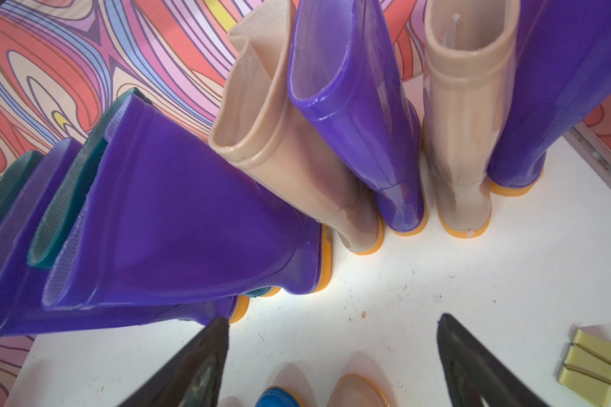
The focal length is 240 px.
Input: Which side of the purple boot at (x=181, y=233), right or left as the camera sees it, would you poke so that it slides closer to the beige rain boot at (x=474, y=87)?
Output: left
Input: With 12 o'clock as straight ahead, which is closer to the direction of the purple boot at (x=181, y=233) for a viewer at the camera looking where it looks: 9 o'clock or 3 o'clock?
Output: 9 o'clock
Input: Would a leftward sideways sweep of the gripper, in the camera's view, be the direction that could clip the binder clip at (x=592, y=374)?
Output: no
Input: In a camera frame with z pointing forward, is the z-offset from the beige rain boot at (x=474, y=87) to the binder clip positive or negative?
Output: positive
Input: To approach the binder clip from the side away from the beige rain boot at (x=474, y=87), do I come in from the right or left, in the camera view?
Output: right
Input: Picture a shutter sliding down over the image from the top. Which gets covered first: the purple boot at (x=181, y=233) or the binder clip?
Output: the purple boot
